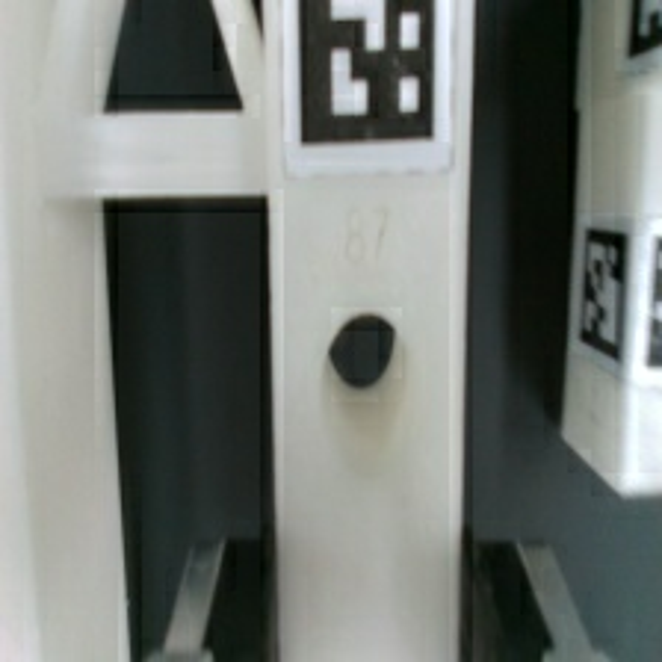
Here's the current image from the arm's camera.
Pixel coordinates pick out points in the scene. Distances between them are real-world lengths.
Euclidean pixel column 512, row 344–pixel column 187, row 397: 109 mm
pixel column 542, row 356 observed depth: 154 mm
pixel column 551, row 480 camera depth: 158 mm
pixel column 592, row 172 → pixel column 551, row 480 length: 58 mm
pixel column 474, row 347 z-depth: 154 mm
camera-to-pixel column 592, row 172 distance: 139 mm
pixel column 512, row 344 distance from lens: 154 mm
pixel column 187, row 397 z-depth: 158 mm
